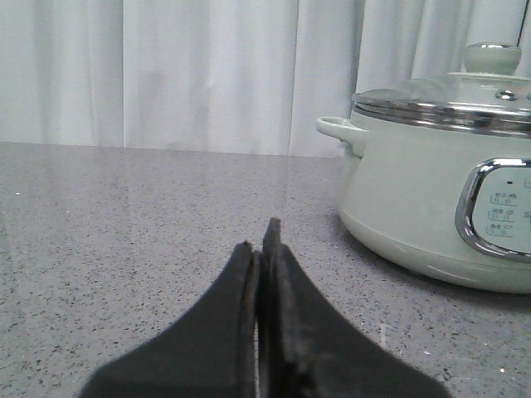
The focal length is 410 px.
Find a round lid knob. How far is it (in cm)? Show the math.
Position in the image: (484, 57)
Endpoints: (491, 73), (493, 43)
Size in the image = √((493 - 491)² + (73 - 43)²) = 30 px
Physical size ≈ 2.5 cm
Depth = focal length × physical size / size in the image = 410 × 2.5 / 30 = 34.2 cm
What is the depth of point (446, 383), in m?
0.233
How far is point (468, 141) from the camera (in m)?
0.291
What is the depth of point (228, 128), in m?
0.782
